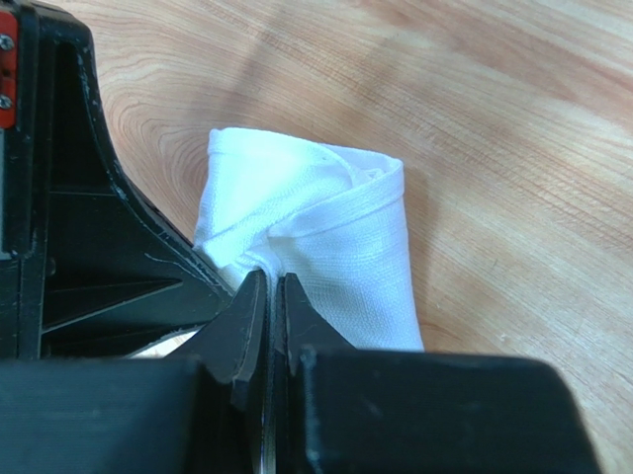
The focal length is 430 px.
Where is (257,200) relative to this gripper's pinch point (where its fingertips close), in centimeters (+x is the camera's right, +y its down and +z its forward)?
(-0.3, -2.9, -0.5)

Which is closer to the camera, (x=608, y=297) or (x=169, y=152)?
(x=608, y=297)

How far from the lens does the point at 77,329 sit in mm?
118

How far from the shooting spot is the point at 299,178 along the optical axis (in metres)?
0.143

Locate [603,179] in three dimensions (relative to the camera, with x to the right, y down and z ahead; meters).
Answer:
(0.086, -0.017, 0.137)

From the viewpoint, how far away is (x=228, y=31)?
184 mm

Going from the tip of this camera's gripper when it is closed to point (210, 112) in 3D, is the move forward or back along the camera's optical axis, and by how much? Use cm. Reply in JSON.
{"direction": "forward", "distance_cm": 3.9}

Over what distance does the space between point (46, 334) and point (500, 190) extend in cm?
14.7

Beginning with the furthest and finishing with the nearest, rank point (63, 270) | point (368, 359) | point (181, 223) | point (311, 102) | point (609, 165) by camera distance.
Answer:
point (181, 223), point (311, 102), point (609, 165), point (63, 270), point (368, 359)

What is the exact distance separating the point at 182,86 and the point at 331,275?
0.119 metres

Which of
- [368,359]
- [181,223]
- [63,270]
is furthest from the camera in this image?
[181,223]

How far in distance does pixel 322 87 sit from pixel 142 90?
95 mm

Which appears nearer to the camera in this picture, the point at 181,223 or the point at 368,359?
the point at 368,359

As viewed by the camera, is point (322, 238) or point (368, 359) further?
point (322, 238)

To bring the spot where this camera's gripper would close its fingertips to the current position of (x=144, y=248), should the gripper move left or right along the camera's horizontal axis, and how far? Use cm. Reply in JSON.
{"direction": "left", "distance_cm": 3.3}

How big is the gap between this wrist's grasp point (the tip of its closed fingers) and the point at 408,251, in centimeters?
5.0

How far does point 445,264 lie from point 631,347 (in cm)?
5.6

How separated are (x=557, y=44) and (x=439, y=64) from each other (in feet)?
0.114

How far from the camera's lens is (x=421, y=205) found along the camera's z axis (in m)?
0.156

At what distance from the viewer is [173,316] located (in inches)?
5.47

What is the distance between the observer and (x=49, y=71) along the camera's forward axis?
0.075 meters

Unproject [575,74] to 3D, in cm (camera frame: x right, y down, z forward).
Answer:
(7.9, -5.0, 14.0)

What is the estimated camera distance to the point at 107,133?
95 millimetres

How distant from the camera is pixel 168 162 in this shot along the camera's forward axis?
0.644 ft

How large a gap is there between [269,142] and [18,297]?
91mm

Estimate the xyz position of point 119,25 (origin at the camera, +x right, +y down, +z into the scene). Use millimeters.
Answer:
(-102, -110, 208)

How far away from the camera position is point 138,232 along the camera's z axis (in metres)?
0.115
